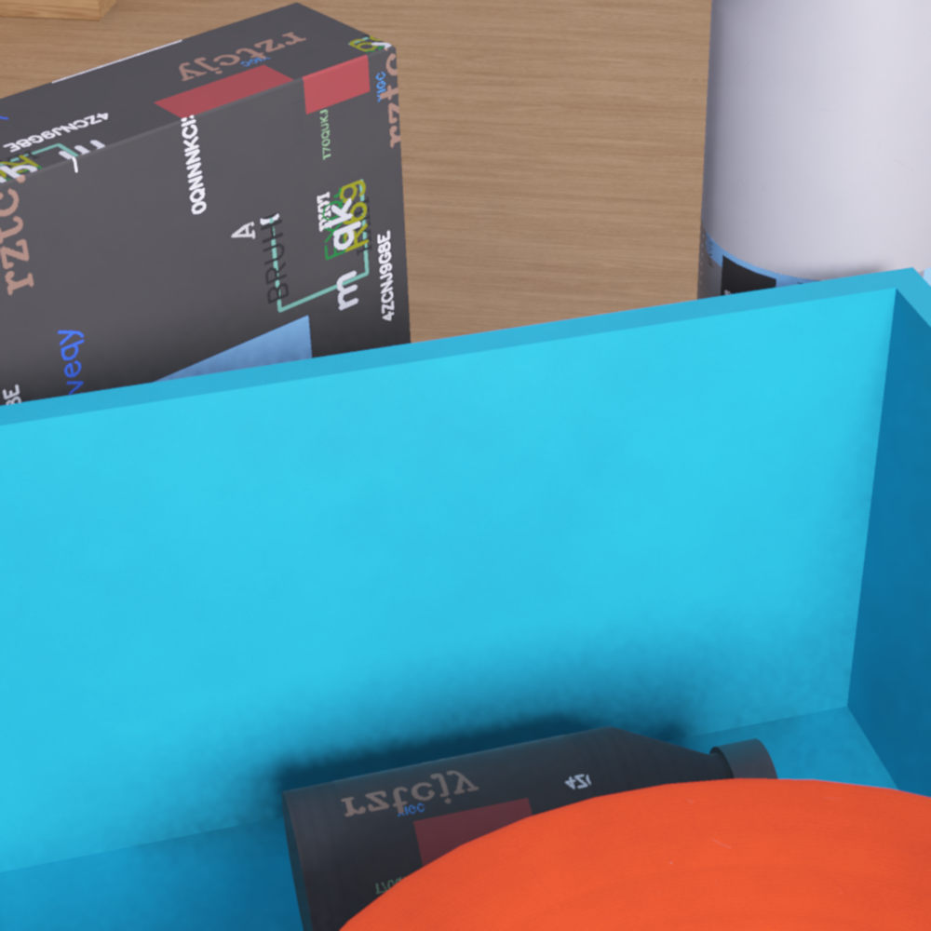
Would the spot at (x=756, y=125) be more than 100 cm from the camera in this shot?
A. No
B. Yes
A
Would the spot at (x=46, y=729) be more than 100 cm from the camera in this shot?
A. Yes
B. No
B
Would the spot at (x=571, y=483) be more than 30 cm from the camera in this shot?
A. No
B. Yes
B
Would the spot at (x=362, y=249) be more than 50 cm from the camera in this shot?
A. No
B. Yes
B
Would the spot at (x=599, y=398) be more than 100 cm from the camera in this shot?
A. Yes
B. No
B
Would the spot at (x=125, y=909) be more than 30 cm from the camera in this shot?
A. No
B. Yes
B
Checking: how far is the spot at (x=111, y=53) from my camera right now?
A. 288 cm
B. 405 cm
A
